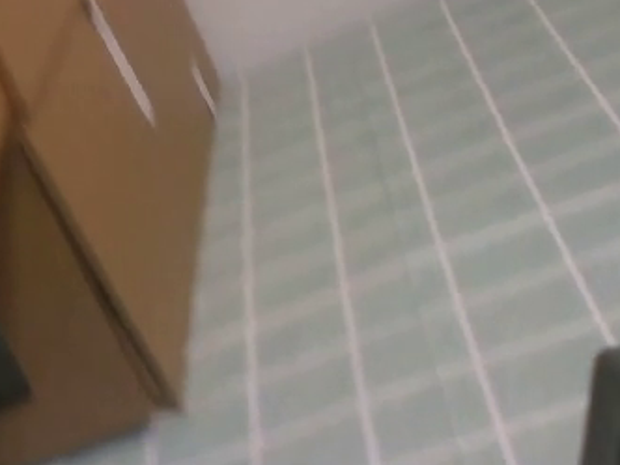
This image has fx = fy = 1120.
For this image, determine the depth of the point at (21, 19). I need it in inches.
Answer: 18.4 in
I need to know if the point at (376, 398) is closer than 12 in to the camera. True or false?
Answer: false
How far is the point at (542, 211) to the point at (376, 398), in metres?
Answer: 0.127 m
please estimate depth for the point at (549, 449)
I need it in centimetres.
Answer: 40.2 cm
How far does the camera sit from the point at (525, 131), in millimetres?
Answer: 590 mm
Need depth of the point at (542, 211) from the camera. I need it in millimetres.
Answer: 524 mm
